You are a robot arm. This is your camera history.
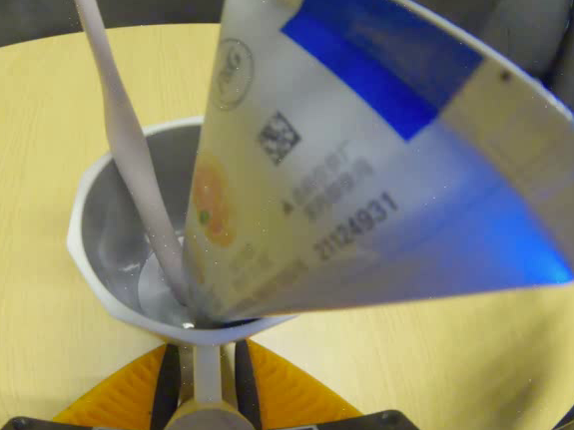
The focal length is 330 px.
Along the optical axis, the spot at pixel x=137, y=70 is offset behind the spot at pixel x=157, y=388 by 17.7 centimeters.
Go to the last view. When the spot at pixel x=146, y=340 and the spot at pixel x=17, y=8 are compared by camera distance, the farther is the spot at pixel x=17, y=8.
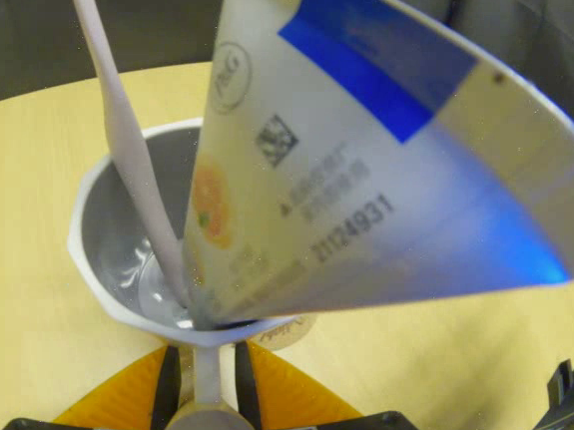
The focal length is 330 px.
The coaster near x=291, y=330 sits 23.5 centimeters from the camera.
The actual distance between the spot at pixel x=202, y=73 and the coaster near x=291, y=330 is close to 41.5 centimeters.
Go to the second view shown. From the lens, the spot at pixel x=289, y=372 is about 10.7 centimeters away.
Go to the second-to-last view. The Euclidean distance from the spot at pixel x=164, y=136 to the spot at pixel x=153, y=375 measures 10.3 centimeters.
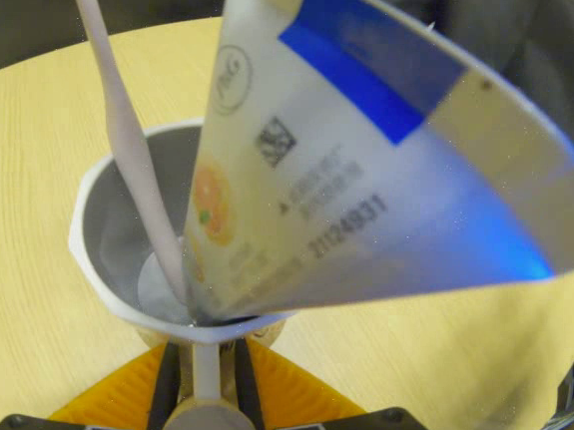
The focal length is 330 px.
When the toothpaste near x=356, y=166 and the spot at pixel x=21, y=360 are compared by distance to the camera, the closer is the toothpaste near x=356, y=166.
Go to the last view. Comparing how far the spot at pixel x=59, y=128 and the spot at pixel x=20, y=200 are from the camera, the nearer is the spot at pixel x=20, y=200.
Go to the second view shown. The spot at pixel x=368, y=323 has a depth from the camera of 26.0 centimeters.
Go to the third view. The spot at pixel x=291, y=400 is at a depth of 8.9 centimeters.
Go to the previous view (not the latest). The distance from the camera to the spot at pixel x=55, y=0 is 24.6 centimeters.
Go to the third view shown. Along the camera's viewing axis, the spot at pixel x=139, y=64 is 28.9 centimeters out.
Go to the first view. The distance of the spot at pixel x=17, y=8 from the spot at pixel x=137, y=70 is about 30.4 centimeters.
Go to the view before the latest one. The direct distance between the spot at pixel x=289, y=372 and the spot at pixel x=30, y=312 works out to 20.7 centimeters.
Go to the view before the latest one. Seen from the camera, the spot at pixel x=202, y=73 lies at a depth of 42.8 centimeters.
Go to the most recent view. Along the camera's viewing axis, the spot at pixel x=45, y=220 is 18.3 centimeters out.
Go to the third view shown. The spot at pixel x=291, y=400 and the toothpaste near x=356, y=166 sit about 8.8 centimeters from each other.
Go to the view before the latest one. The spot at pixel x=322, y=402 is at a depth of 8.9 centimeters.
